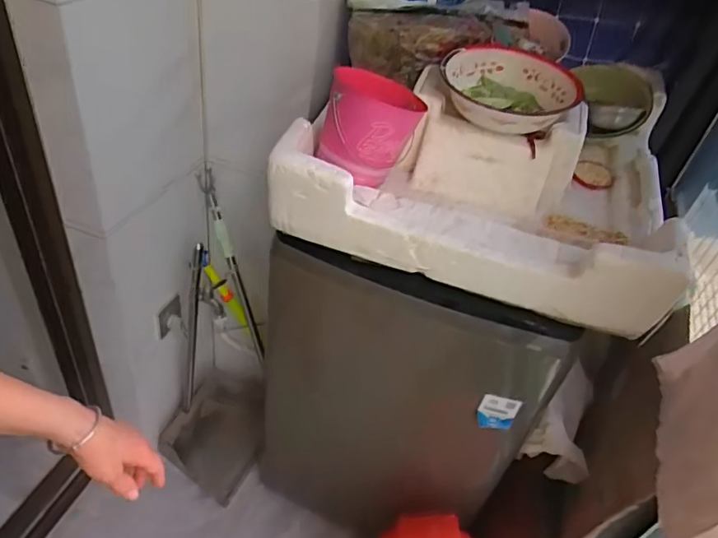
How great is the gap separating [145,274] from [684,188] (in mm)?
1180

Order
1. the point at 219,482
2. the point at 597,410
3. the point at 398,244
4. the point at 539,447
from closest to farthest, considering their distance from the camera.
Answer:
the point at 398,244, the point at 539,447, the point at 597,410, the point at 219,482

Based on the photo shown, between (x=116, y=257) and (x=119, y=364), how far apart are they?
25.3cm

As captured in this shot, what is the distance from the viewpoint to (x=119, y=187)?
1044 mm

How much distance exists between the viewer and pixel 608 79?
3.439ft

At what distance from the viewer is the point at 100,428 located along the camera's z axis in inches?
20.56

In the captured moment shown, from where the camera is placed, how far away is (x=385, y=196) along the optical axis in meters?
0.82

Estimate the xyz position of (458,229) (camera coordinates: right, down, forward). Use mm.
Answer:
(150, -60, 801)

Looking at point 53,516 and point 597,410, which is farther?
point 53,516

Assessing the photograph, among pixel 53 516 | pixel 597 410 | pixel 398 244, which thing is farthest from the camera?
pixel 53 516

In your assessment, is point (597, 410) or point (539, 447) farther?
point (597, 410)

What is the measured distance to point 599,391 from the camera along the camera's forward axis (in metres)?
1.10

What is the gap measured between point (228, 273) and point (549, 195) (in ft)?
2.64

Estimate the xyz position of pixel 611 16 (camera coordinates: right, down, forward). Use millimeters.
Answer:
(505, -505, 1060)

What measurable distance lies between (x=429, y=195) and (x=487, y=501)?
0.71 meters

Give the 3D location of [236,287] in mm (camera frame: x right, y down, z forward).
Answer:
(-314, 48, 1361)

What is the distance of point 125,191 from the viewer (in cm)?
105.1

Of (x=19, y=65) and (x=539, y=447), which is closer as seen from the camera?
(x=19, y=65)

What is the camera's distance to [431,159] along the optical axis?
878 millimetres

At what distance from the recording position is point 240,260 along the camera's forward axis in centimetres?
139.6

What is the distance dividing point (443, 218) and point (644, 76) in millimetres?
571

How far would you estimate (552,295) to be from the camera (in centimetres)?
76.0

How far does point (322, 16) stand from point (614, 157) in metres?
0.62
